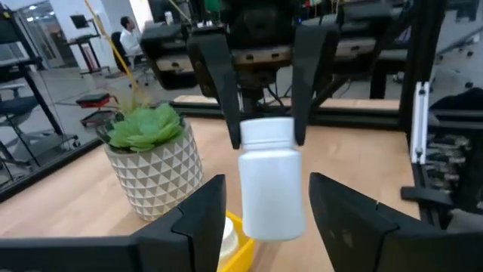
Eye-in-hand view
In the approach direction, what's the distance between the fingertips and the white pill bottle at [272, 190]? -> 2.4 cm
